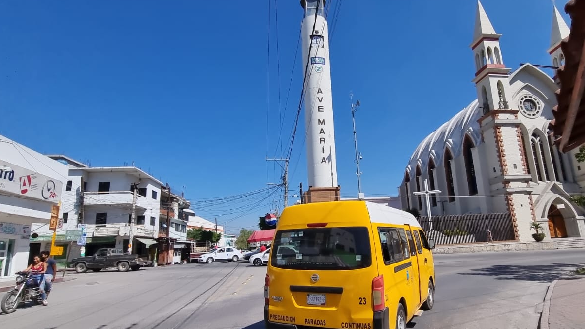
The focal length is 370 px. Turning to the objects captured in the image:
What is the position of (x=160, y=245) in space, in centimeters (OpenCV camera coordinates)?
(-1495, 935, 4413)

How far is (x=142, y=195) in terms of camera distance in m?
40.6

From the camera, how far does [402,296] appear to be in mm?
5158

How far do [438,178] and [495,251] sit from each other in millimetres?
17442

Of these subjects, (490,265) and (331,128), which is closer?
(490,265)

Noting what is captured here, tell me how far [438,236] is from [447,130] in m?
19.0

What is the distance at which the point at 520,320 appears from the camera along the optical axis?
6339mm

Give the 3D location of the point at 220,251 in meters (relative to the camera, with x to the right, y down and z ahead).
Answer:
(-7.35, 9.25, 39.52)

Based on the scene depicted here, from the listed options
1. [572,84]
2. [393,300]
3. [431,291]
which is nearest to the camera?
[572,84]

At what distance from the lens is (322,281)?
15.7 feet

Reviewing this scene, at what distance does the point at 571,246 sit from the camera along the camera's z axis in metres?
26.8

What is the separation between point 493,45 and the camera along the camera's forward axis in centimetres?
3491

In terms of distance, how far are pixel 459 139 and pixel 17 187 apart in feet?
126

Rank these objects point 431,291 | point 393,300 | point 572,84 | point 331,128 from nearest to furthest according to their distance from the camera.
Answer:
point 572,84
point 393,300
point 431,291
point 331,128

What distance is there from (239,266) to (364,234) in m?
24.3

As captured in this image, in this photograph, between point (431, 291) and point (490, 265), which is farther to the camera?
point (490, 265)

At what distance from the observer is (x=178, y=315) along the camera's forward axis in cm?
879

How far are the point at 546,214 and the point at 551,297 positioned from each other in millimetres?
28324

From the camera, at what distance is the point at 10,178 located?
780 inches

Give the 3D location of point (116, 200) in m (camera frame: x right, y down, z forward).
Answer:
(-16.83, 3.53, 37.82)

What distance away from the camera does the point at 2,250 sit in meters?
21.8

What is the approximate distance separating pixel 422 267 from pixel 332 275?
2.89m
